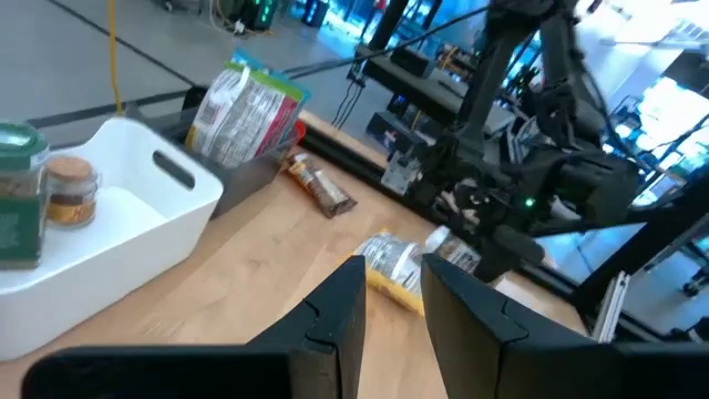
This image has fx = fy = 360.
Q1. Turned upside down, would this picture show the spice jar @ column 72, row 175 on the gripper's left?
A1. No

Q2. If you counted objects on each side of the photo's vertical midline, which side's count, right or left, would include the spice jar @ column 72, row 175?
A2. Left

